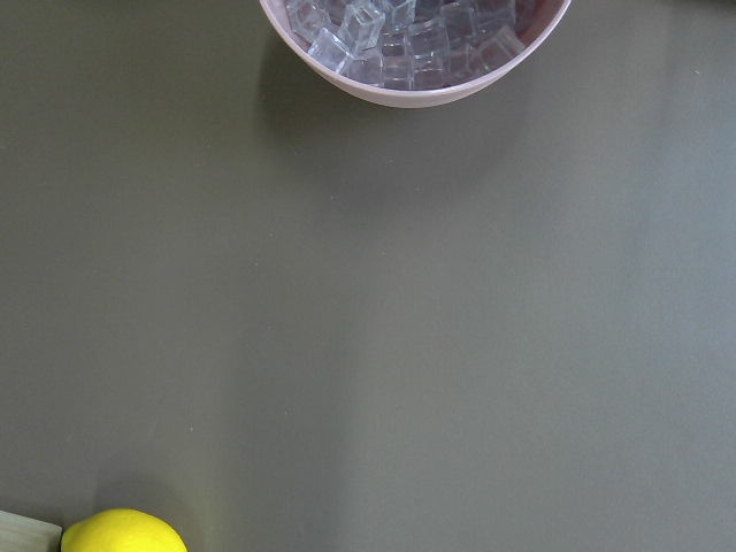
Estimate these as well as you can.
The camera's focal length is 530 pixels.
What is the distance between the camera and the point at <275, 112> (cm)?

40.7 cm.

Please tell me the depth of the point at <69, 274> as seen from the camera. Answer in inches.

16.0 in.

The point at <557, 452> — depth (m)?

0.384 m.

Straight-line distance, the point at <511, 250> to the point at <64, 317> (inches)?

13.4 in.

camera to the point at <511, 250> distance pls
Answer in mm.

393 mm.

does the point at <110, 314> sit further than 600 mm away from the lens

No.

